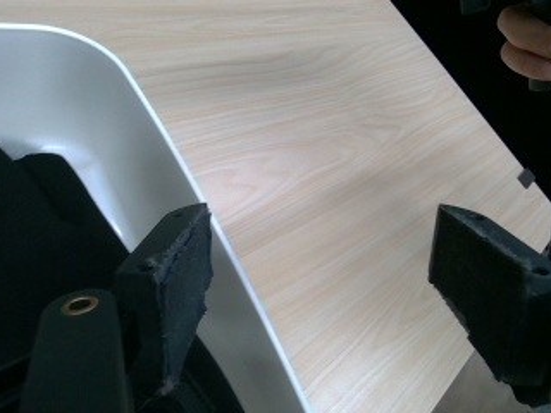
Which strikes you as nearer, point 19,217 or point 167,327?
point 167,327

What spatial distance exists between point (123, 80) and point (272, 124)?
18.4 centimetres

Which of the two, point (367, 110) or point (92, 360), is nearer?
point (92, 360)

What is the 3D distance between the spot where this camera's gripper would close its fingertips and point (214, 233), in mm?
85

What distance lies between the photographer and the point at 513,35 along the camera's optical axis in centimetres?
23.8

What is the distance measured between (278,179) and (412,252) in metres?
0.16

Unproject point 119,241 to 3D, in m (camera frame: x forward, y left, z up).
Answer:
(0.170, 0.070, -0.016)

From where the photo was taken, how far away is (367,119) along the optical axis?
0.44 metres

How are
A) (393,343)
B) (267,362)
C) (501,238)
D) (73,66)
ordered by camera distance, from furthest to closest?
(393,343) → (73,66) → (267,362) → (501,238)

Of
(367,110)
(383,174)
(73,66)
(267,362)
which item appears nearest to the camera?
(267,362)

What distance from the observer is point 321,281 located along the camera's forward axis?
31.0cm

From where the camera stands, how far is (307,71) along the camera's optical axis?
43.3 centimetres

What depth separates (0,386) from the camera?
0.412 feet

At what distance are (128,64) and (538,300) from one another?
34.4 cm

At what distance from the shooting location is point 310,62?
1.455 feet

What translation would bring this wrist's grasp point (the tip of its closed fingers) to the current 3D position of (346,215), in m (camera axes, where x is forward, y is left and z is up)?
(0.244, -0.054, -0.003)

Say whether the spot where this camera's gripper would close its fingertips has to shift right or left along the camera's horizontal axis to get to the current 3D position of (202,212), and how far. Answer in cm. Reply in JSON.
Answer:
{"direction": "left", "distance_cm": 3.3}

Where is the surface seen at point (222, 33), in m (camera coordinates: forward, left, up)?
(0.399, 0.056, 0.185)

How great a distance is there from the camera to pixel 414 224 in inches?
15.49

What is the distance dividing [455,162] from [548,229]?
17.7 centimetres

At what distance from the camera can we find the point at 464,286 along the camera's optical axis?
8.7 centimetres

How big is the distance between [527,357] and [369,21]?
585mm

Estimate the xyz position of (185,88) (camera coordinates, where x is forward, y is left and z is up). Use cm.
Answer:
(34.2, 8.2, 10.8)

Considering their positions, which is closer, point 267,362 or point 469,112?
point 267,362

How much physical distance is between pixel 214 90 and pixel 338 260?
0.20 m

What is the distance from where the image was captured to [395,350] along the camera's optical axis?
0.31 meters

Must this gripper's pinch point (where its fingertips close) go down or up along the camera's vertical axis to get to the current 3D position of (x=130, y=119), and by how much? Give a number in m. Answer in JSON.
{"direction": "up", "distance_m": 0.056}
